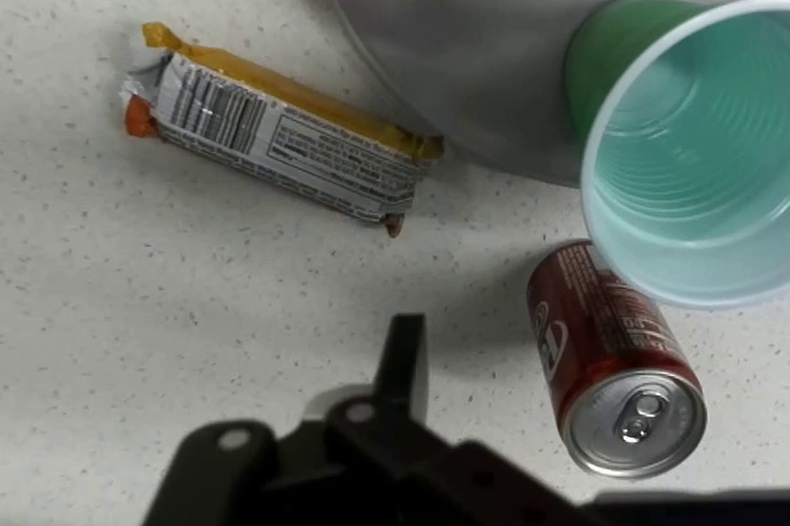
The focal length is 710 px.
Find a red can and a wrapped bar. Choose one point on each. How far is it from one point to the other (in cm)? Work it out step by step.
Red can: pixel (601, 334), depth ≈ 27.4 cm
Wrapped bar: pixel (282, 136), depth ≈ 28.3 cm
Difference across the image ≈ 14.7 cm
Depth difference = 28.3 - 27.4 = 0.9 cm
Straight-line distance = sqrt(difference across the image^2 + depth difference^2) = sqrt(14.7^2 + 0.9^2) = 14.7 cm
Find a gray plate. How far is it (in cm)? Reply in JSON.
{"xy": [487, 81], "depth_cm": 29.9}
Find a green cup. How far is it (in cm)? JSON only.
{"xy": [736, 158], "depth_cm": 26.2}
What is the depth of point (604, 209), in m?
0.226
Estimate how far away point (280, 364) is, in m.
0.367
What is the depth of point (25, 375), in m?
0.359
